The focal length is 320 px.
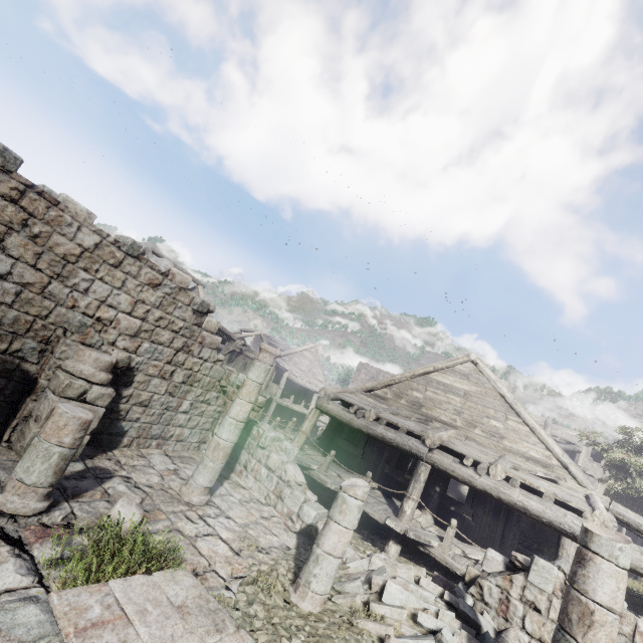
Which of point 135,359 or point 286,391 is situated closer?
point 135,359

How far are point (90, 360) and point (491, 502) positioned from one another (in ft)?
40.0

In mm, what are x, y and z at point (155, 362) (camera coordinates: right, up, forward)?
(-4412, -1080, 8531)

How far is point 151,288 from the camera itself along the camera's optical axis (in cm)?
804

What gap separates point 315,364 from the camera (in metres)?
33.1

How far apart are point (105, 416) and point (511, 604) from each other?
9.57 meters

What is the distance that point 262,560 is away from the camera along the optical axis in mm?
6449

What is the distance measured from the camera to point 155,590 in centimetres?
399

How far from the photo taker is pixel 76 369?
6547 mm

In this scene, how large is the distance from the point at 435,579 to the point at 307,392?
25.7 metres

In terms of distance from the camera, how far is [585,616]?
153 inches

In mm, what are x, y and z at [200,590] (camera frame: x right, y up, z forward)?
(-1642, -3644, 4359)

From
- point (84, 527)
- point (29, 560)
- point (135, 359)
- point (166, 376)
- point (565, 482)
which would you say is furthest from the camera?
point (565, 482)

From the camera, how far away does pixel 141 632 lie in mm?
3354

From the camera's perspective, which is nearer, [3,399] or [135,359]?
[3,399]

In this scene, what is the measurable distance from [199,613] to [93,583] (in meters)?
1.37

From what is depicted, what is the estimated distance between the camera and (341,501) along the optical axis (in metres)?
5.85

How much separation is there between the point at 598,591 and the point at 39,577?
6716mm

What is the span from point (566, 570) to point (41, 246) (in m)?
11.7

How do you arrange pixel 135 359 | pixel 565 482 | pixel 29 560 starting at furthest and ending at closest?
pixel 565 482
pixel 135 359
pixel 29 560

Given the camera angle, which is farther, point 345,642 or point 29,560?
point 345,642

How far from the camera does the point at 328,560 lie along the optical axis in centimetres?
556

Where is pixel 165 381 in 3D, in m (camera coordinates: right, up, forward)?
(-4.32, -1.65, 8.90)
